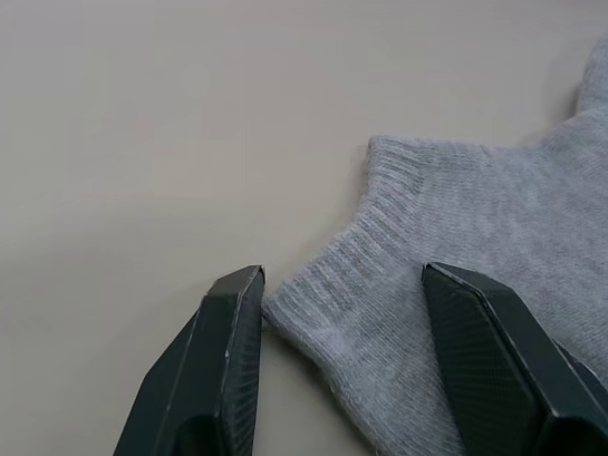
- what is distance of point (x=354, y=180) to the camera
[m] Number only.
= 0.122
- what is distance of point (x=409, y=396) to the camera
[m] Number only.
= 0.085
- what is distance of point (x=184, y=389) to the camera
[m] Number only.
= 0.061
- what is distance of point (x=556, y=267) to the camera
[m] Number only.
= 0.105
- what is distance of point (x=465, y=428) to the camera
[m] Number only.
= 0.073
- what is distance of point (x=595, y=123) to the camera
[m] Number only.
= 0.128
